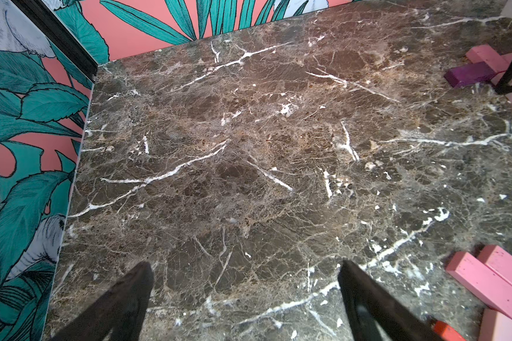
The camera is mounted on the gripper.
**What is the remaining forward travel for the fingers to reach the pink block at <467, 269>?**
8.5 centimetres more.

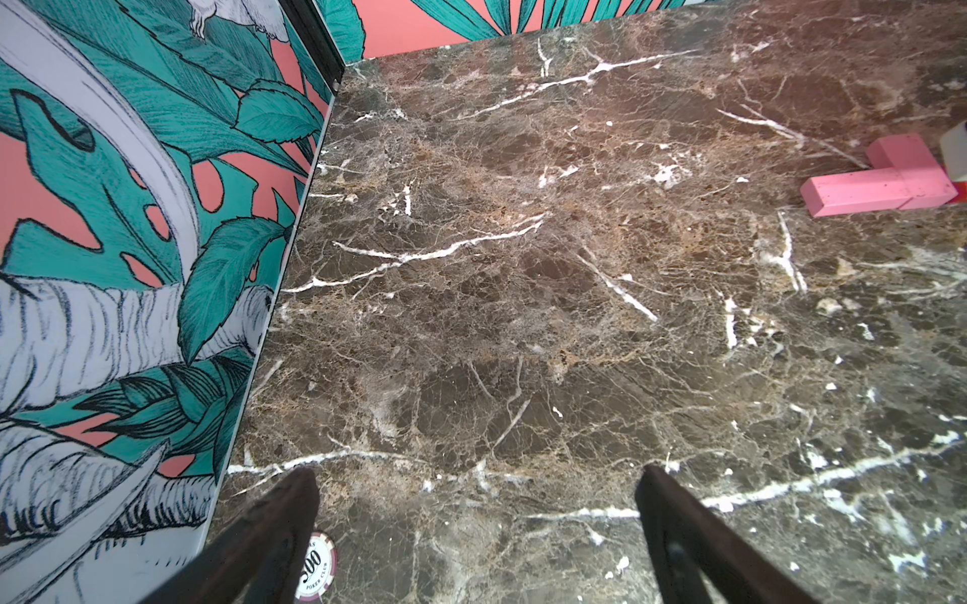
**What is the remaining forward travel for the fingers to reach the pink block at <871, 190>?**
21.6 centimetres more.

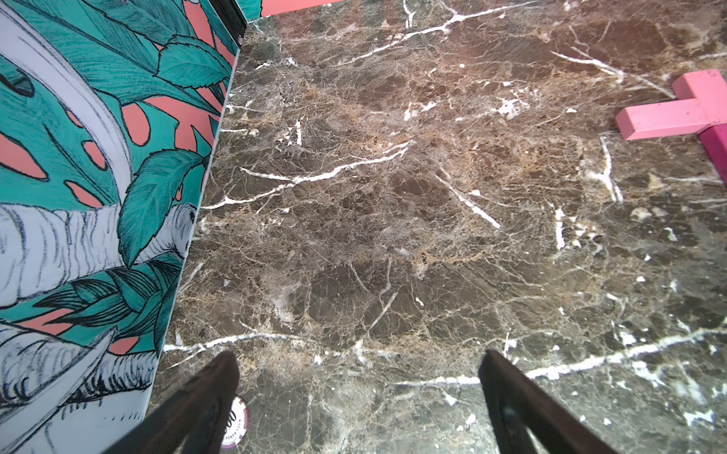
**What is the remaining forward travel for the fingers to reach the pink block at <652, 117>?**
20.4 centimetres more.

